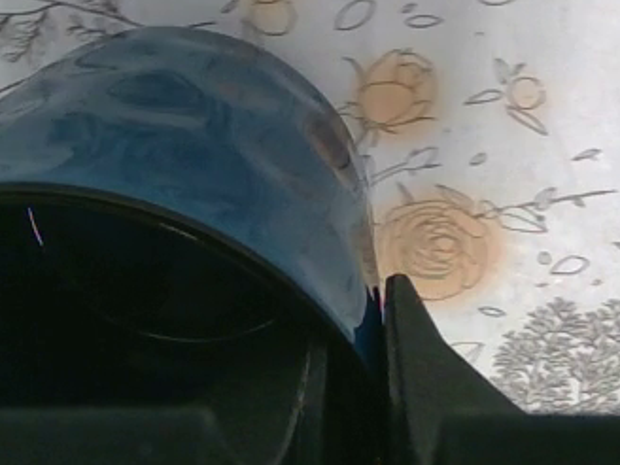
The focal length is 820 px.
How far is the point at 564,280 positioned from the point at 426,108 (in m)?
0.055

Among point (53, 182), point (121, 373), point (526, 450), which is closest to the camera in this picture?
point (526, 450)

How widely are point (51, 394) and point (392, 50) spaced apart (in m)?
0.100

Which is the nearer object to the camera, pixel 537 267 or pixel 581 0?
pixel 581 0

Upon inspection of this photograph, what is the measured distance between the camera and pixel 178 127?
11.9 cm

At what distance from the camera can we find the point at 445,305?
0.663 feet

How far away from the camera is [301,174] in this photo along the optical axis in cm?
12.7

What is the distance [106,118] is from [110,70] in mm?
25

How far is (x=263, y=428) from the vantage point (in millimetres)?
79

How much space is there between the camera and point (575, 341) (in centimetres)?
20.0

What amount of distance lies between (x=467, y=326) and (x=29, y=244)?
0.341 feet

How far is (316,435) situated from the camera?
0.076m

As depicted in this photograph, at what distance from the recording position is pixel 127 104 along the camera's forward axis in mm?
122

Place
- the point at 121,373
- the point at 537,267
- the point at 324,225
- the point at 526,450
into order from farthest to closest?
1. the point at 537,267
2. the point at 121,373
3. the point at 324,225
4. the point at 526,450

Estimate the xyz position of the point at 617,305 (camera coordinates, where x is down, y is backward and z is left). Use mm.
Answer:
(18, -196, -76)

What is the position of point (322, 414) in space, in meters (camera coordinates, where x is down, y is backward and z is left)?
(0.018, -0.083, -0.001)

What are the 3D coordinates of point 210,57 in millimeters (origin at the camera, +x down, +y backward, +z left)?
(-34, -155, 19)

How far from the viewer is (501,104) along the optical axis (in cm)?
18.2

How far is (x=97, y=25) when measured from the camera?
189 millimetres

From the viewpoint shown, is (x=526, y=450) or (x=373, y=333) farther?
(x=373, y=333)

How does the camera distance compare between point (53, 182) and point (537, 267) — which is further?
point (537, 267)
